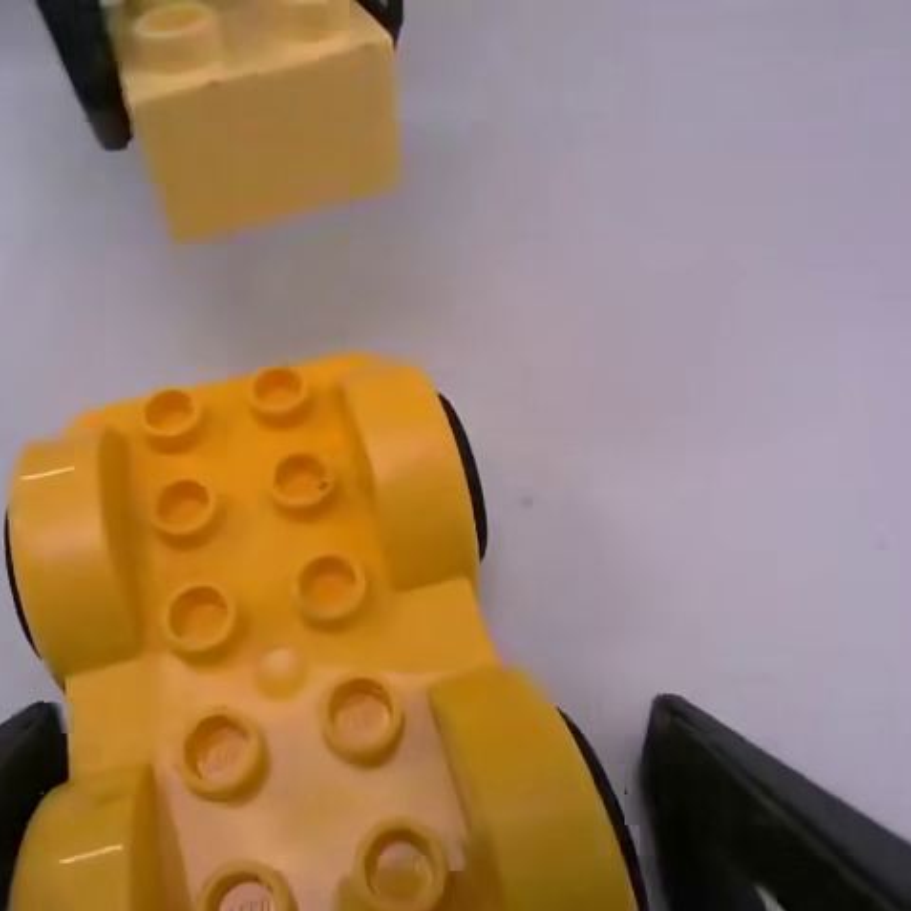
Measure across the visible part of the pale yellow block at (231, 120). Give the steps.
Physical size ≈ 3.4 cm
Endpoints: (130, 120), (398, 120)
Size in pixels = 398 - 130 = 268 px
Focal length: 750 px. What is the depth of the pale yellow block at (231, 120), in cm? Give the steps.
Distance from the camera = focal length * physical size / size in pixels = 750 * 3.4 / 268 = 9.5 cm
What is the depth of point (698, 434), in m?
0.131
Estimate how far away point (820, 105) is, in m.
0.185
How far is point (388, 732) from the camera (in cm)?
8.2
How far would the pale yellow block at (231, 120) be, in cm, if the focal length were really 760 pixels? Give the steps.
Distance from the camera = focal length * physical size / size in pixels = 760 * 3.4 / 268 = 9.6 cm
